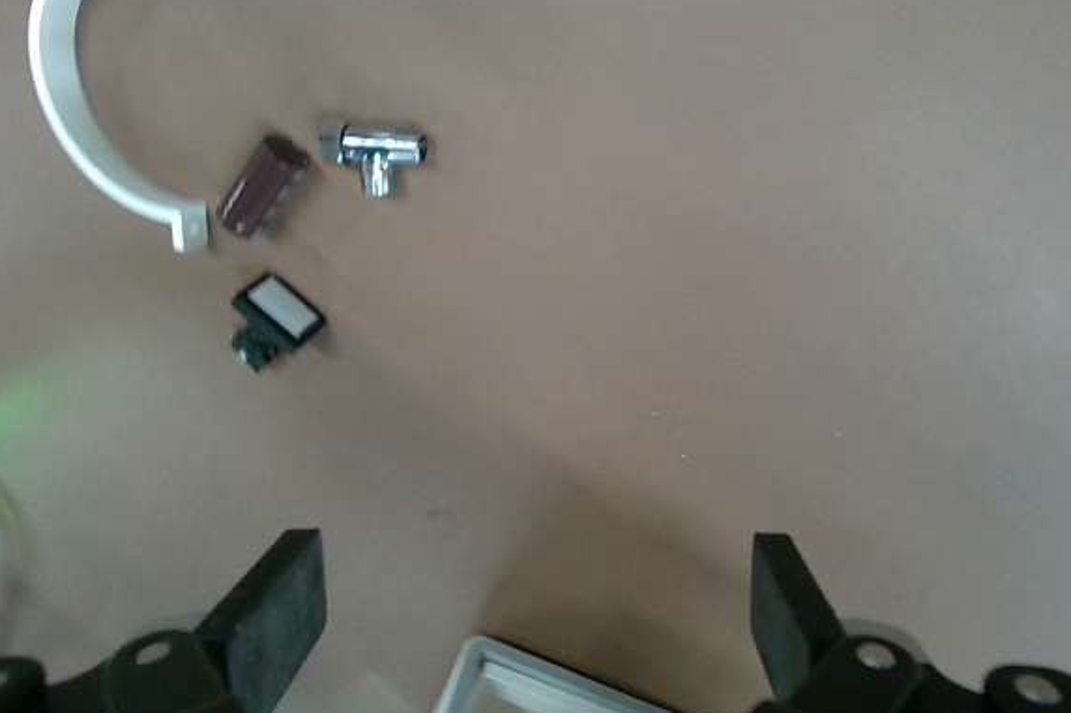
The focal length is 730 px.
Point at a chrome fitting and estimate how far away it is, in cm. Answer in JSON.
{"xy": [375, 148], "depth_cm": 40.6}
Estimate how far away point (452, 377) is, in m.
0.47
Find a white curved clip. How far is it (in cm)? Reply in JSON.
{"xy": [57, 87], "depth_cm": 42.8}
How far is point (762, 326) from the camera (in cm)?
42.6
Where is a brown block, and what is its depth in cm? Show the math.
Position in the image: (263, 188)
Edge pixels: (229, 231), (292, 143)
Apparent size = √((292 − 229)² + (231 − 143)²) = 108 px
True size ≈ 6.6 cm
Depth = focal length × true size / apparent size = 730 × 6.6 / 108 = 44.6 cm
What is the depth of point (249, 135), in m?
0.43
